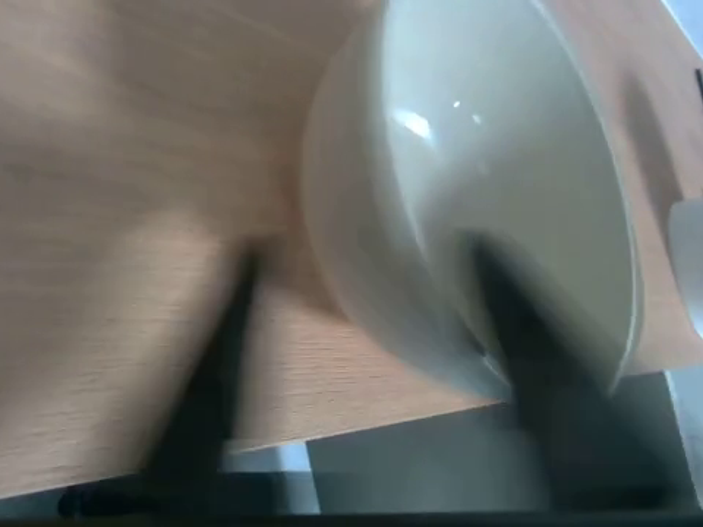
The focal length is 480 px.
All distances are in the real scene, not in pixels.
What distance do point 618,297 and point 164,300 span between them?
0.166 m

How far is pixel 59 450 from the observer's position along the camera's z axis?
0.115 m

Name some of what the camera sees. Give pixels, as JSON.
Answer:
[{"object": "deep ribbed bowl", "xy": [479, 191]}]

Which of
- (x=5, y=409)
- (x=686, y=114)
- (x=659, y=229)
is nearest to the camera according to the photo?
(x=5, y=409)

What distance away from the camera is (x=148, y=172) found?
139 mm

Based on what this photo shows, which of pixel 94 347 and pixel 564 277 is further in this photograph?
pixel 564 277

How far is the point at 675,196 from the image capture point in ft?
1.915

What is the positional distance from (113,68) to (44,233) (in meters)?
0.055

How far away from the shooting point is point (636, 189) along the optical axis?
0.477m

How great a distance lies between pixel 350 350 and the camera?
18.2cm

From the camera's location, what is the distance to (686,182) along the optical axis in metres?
0.644

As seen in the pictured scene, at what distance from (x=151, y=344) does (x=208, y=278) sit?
26 millimetres

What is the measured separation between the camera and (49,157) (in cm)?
12.1

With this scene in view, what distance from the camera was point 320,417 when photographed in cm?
16.8

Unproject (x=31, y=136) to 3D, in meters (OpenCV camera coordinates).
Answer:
(-0.083, -0.033, 0.119)

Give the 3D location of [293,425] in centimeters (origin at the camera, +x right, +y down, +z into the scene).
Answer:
(-2.0, 5.5, 16.0)

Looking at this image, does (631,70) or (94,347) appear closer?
(94,347)

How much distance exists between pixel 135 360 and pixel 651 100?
2.238 feet
